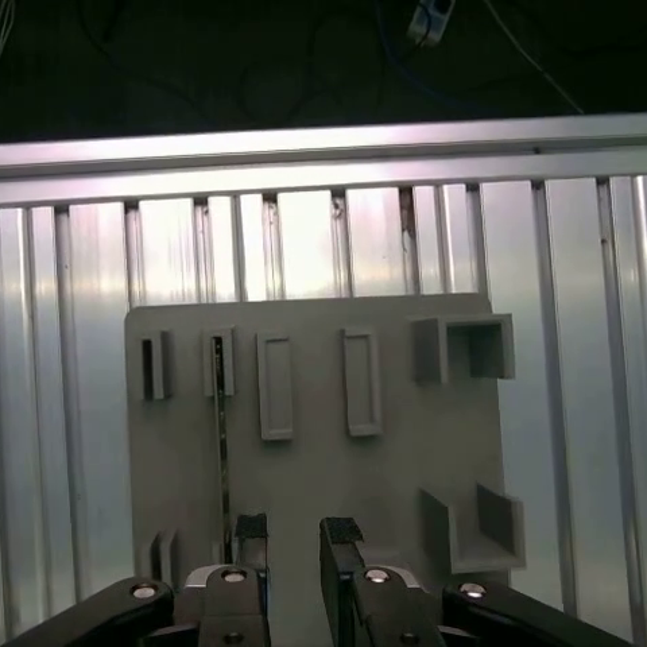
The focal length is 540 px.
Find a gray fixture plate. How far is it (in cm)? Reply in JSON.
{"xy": [421, 437], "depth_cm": 29.7}
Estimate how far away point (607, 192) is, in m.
0.32
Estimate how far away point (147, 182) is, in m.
0.31
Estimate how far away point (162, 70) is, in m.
1.11
